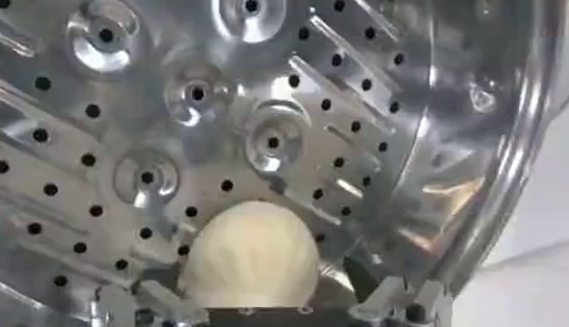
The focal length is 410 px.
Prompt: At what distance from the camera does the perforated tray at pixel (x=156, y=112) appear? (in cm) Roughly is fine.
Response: 20 cm.

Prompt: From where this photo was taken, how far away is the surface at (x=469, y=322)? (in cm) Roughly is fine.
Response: 47 cm.

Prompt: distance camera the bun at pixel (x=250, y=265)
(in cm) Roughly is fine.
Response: 20 cm.

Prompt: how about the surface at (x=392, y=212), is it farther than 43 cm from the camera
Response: No.

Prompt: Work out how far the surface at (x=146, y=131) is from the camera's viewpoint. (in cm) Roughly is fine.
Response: 20 cm.

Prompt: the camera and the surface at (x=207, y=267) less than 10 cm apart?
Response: No.

